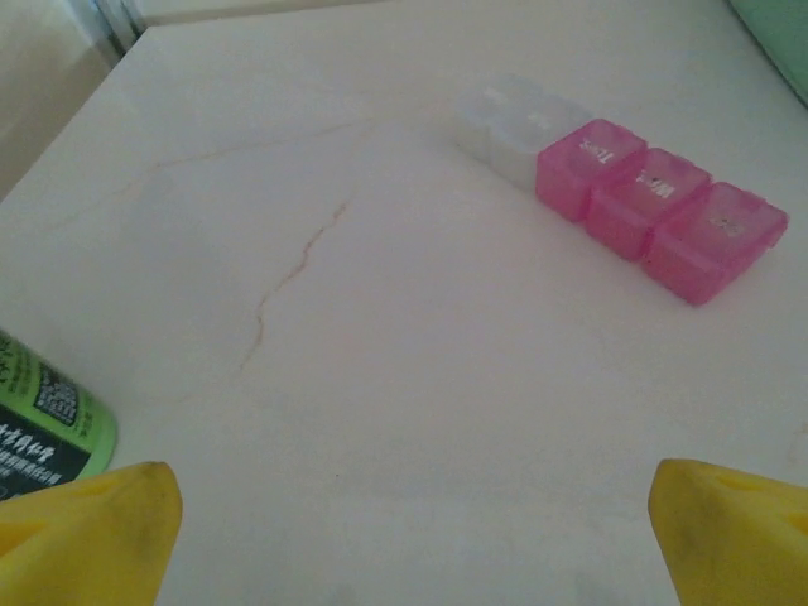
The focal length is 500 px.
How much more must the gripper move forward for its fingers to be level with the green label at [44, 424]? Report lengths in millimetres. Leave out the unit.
51
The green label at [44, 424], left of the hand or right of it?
left
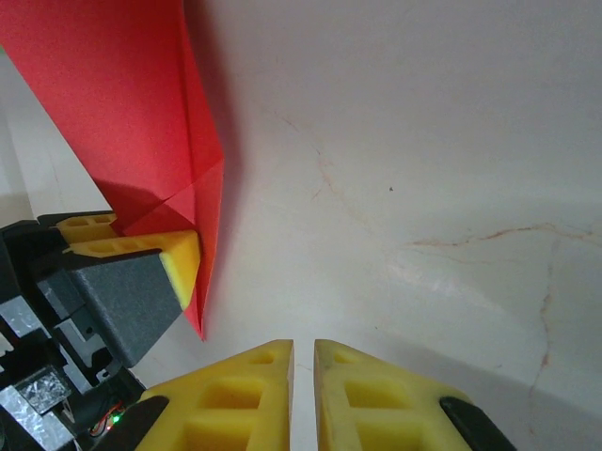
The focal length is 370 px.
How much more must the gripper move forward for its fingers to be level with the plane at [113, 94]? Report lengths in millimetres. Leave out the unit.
84
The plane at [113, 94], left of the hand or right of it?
left
